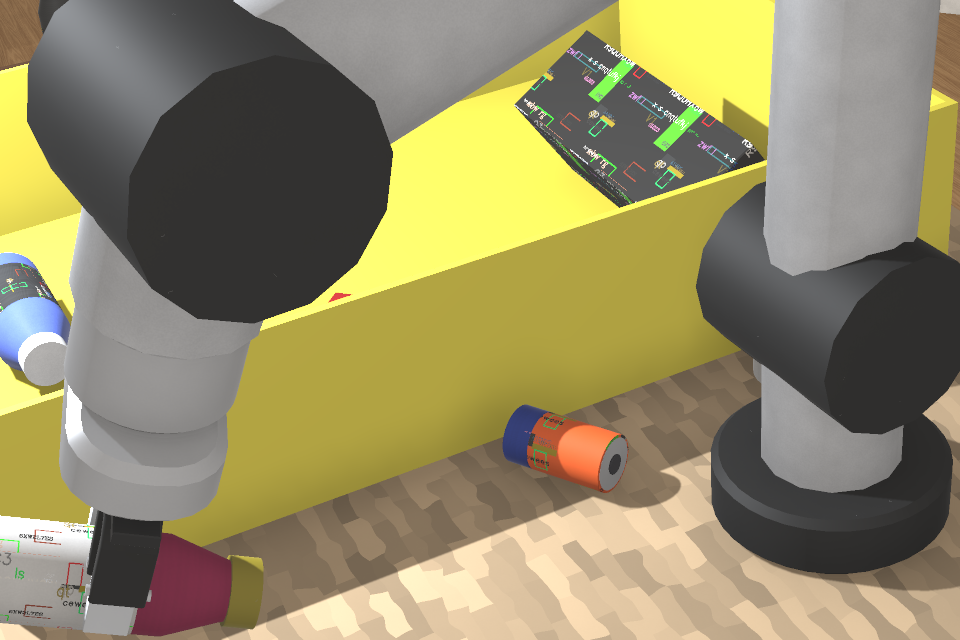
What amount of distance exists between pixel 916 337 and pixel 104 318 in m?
0.406

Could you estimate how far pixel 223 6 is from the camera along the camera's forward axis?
61.8 centimetres

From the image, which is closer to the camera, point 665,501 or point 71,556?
point 71,556

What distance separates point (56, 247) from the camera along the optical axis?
1265 millimetres

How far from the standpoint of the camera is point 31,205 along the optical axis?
1.284 metres

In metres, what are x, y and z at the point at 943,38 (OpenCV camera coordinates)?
(0.887, -0.539, 3.523)

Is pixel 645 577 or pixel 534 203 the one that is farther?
pixel 534 203

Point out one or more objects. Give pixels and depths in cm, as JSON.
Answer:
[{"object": "bottle", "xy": [177, 588], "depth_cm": 74.7}]

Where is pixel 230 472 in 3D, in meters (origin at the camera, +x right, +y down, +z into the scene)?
(-0.132, 0.080, 0.971)

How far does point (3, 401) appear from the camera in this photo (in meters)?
1.112

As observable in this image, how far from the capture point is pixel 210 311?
609 mm

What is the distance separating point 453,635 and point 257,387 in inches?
6.46

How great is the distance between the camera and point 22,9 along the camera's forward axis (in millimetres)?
4009

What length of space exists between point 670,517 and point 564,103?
0.351m

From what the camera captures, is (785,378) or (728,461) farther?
(728,461)

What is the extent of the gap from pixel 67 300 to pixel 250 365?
303 mm

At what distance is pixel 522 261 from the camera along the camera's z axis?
0.994 meters

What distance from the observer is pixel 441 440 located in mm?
1027
